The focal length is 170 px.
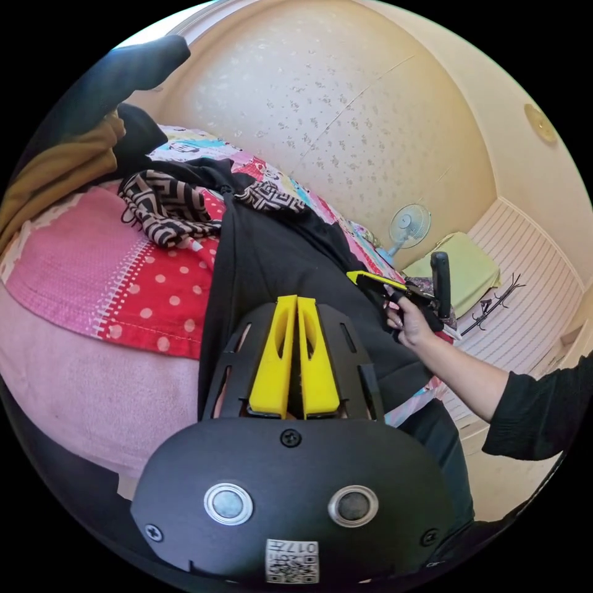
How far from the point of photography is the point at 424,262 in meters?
2.12

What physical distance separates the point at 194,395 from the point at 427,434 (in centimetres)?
54.2

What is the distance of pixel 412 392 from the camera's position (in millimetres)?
235

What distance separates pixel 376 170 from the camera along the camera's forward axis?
132.6cm

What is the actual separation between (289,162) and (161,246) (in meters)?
1.62

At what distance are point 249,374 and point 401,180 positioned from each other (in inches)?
86.13

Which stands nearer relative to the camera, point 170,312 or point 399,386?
point 170,312

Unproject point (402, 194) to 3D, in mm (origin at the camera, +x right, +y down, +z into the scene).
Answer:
(1168, -1200, 1512)

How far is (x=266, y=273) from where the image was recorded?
0.638 ft

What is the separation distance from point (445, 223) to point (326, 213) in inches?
81.07

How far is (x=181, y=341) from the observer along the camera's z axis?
10.1cm

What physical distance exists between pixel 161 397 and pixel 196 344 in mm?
44

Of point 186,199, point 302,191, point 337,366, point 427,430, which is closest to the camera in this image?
point 337,366

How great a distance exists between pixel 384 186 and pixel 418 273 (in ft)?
4.41

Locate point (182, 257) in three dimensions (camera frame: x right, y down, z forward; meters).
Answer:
(-0.106, -0.042, 0.137)

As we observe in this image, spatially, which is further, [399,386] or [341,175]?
[341,175]

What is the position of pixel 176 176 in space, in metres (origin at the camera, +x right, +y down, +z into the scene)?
(-0.226, -0.234, 0.225)

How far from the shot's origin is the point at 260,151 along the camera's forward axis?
1.13 m

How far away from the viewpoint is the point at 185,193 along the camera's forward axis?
0.507 ft

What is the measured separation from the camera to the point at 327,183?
4.663 ft

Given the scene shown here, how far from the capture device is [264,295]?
16.8 centimetres

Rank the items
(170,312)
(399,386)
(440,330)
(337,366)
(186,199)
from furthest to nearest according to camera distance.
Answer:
1. (440,330)
2. (399,386)
3. (186,199)
4. (170,312)
5. (337,366)

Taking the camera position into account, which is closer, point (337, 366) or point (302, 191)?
point (337, 366)
